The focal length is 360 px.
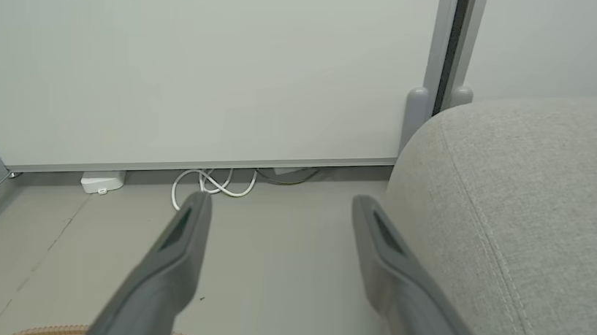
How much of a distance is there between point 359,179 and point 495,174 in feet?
1.786

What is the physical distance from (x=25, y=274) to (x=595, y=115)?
35.54 inches

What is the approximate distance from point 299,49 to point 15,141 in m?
0.663

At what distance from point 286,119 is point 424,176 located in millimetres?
403

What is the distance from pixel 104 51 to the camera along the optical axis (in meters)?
0.641

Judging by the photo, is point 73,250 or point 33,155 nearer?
point 73,250

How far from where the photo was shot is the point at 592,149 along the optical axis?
0.995 feet

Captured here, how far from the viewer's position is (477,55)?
2.110 ft

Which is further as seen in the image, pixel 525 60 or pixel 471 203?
pixel 525 60

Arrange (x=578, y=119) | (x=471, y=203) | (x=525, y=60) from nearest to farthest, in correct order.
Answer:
(x=471, y=203), (x=578, y=119), (x=525, y=60)

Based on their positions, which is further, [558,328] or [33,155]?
[33,155]

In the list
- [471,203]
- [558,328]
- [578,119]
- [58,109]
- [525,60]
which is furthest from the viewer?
[58,109]

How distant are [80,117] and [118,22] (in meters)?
0.232

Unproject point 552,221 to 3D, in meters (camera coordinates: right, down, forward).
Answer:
(0.178, 0.038, 0.250)

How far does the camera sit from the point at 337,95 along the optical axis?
691mm

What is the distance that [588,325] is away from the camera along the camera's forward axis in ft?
0.629

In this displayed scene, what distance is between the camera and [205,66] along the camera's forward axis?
2.160 feet

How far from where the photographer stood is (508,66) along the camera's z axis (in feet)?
2.146

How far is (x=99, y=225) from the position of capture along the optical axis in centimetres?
74.5

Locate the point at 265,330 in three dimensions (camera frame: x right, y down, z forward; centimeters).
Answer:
(-5.3, 25.9, 55.2)

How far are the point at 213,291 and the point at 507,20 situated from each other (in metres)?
0.677

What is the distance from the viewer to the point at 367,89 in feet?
2.244

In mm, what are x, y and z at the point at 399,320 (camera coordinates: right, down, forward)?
(20, 30, 69)
